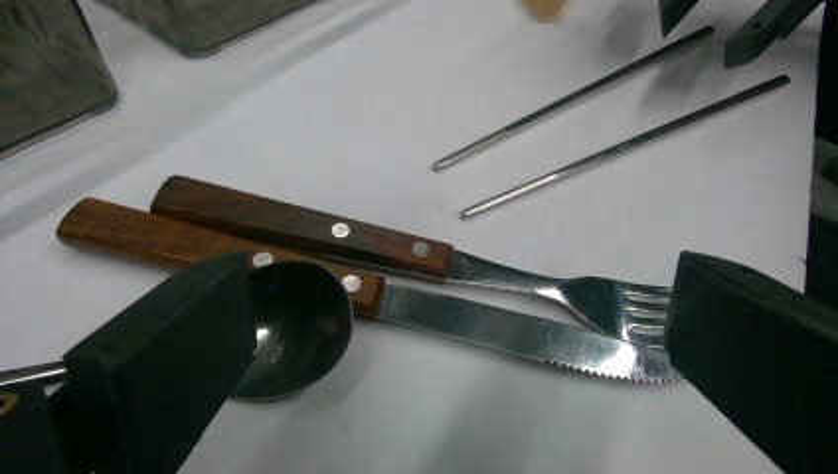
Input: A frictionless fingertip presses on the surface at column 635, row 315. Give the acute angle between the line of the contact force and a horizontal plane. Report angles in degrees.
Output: 87
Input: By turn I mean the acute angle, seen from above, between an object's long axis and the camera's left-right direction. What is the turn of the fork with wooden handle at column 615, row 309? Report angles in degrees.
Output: 8
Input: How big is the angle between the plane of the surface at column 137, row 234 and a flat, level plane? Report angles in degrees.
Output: 9
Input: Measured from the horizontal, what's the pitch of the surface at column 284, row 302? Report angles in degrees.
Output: 27
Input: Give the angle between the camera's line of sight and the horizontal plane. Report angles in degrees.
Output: 54
